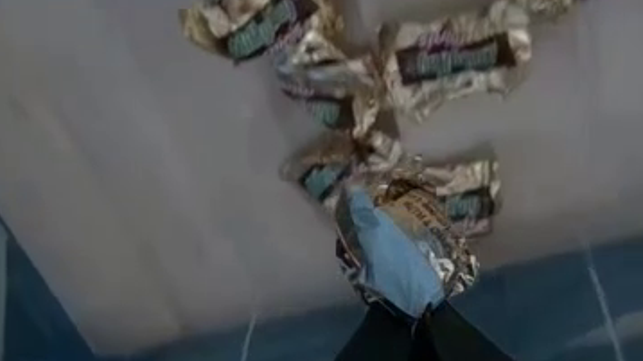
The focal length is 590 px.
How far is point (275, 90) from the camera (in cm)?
23.0
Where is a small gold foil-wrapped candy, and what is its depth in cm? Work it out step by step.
Pixel: (325, 79)
Opposite edges: (279, 57), (379, 107)
Size in the image = √((379 - 279)² + (107 - 57)²) = 112 px
Actual size ≈ 4.0 cm
Distance from the camera = focal length × actual size / size in the image = 590 × 4.0 / 112 = 21.1 cm
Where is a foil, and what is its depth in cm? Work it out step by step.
Pixel: (457, 56)
Opposite edges: (382, 78), (531, 44)
Size in the image = √((531 - 382)² + (78 - 44)²) = 153 px
Actual size ≈ 5.3 cm
Distance from the camera = focal length × actual size / size in the image = 590 × 5.3 / 153 = 20.4 cm
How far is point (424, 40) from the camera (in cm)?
20.5
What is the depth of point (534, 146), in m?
0.23
